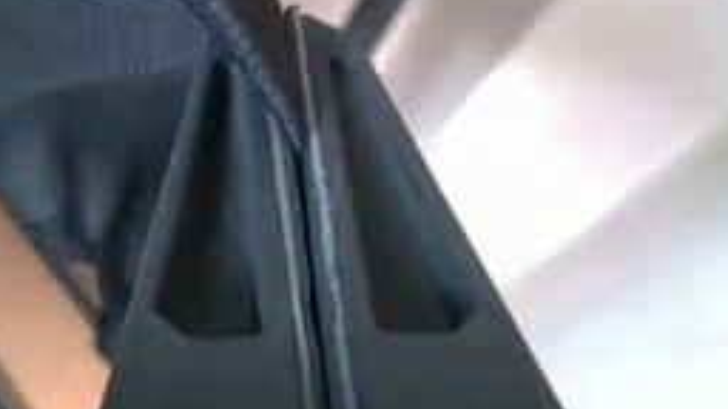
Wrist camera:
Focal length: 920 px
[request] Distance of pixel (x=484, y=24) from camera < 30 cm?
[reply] No.
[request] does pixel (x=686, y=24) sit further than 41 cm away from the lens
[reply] Yes.
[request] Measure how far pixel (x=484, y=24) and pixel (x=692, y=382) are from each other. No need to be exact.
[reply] 27 cm.
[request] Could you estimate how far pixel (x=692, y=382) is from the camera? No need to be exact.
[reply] 65 cm.
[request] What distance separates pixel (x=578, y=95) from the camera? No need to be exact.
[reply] 66 cm.
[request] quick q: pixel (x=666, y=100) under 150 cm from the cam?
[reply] Yes.
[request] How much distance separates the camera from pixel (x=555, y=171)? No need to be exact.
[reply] 72 cm.
